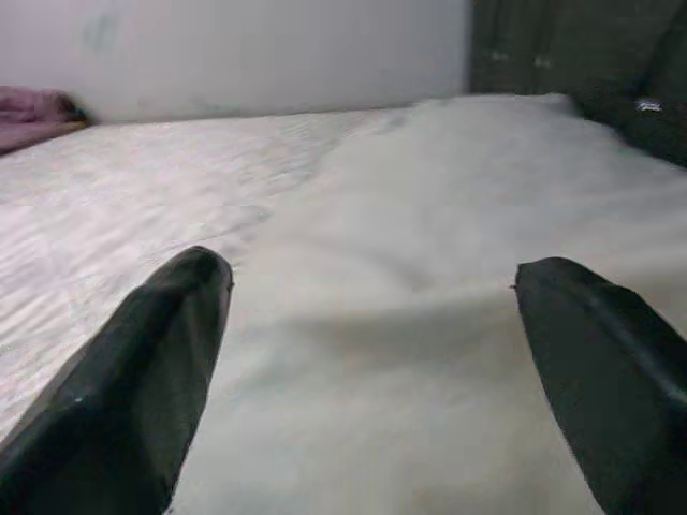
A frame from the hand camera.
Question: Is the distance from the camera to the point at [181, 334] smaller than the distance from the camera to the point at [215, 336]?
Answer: Yes

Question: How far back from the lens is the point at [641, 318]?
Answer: Close to 6.8 cm.

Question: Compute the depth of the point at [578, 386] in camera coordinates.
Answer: Its depth is about 7.9 cm.

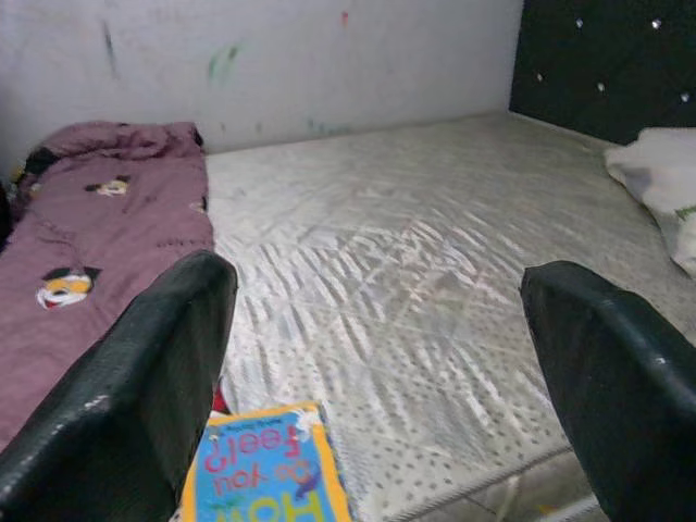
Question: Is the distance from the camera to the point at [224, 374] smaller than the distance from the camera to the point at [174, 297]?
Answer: No

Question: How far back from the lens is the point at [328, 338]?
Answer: Close to 67.1 cm.

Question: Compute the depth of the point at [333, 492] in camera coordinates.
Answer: Its depth is about 45.9 cm.

